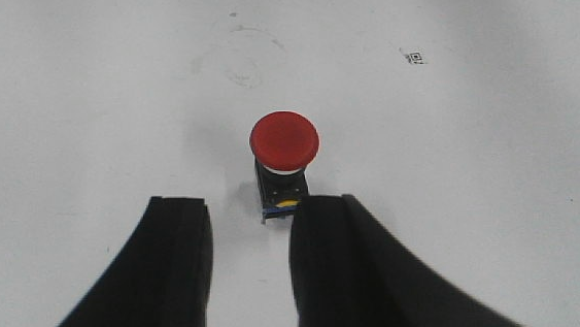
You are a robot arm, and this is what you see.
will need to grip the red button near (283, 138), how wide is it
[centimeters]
Around 3.8 centimeters
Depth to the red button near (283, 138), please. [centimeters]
Around 28.2 centimeters
